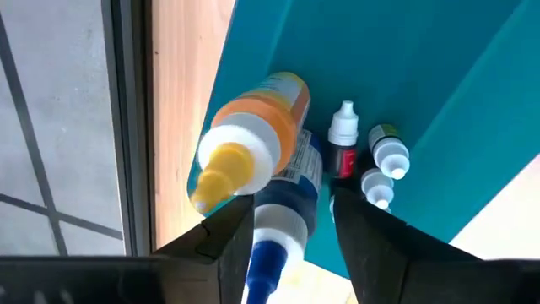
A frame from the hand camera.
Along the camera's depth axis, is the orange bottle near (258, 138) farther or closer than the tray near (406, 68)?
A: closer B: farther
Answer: A
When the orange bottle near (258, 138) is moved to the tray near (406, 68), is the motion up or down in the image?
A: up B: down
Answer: A
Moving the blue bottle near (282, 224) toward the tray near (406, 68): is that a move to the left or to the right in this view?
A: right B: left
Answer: A
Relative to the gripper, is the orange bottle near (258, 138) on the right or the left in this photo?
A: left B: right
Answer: A
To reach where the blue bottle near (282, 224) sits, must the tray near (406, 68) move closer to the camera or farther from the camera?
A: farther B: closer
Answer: B
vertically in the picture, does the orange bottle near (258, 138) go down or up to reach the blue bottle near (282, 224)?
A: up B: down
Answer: B
